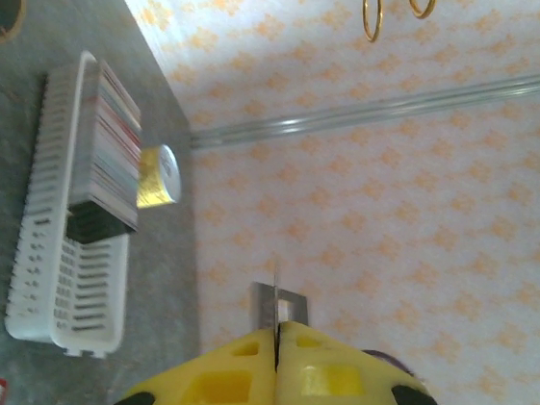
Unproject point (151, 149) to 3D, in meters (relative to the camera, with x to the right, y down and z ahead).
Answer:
(-0.147, -0.066, 0.473)

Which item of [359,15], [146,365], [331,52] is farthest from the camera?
[331,52]

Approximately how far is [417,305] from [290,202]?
34.7 centimetres

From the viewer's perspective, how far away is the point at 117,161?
0.358 meters

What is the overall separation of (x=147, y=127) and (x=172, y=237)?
0.619ft

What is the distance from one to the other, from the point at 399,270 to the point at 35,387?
0.669 metres

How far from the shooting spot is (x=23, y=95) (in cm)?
32.5

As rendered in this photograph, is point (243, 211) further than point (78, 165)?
Yes

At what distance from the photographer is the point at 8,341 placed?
26.7 centimetres

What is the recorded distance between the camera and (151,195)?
467 mm

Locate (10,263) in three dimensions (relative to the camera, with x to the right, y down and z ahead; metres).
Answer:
(-0.192, 0.045, 0.281)

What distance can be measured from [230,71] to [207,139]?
21.2 cm

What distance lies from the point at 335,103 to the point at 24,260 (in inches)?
30.24

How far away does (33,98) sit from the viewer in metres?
0.338

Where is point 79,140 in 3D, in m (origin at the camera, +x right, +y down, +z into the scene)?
(-0.160, -0.052, 0.320)

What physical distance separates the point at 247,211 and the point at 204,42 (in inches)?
14.48

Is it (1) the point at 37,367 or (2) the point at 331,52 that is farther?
(2) the point at 331,52

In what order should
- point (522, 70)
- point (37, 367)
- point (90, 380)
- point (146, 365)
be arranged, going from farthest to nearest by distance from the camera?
point (522, 70) > point (146, 365) > point (90, 380) > point (37, 367)

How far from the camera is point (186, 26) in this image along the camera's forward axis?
671mm

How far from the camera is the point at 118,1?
0.581 m

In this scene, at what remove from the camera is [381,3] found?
0.672 m

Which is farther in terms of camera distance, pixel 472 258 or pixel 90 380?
pixel 472 258

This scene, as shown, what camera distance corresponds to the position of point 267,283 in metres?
0.805
